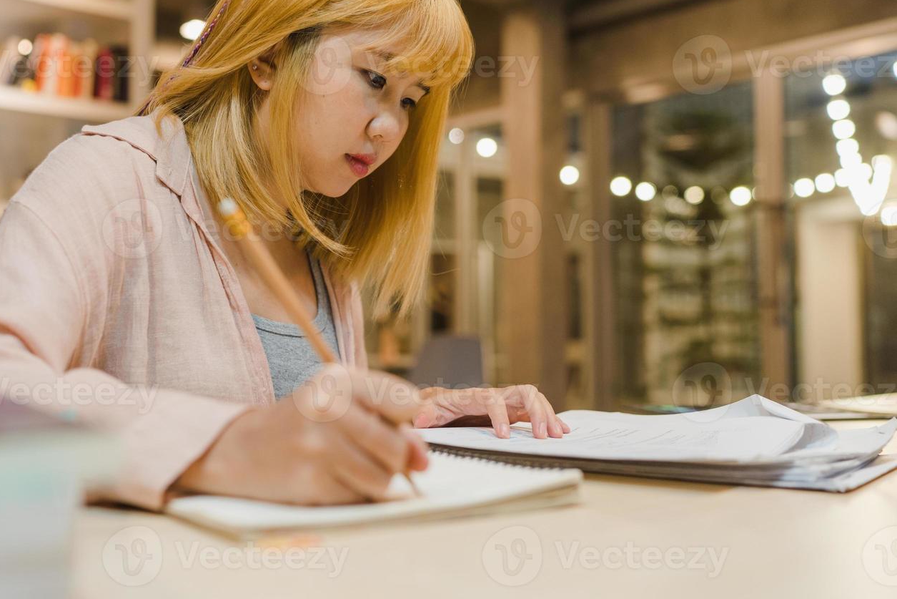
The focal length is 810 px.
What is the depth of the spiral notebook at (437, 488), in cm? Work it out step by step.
Edge pixels: (166, 514), (576, 469)
Real size ~ 27.2 cm
Apparent size = sqrt((576 - 166)**2 + (514 - 469)**2) = 412 px
Depth = focal length * real size / apparent size = 810 * 27.2 / 412 = 53.5 cm
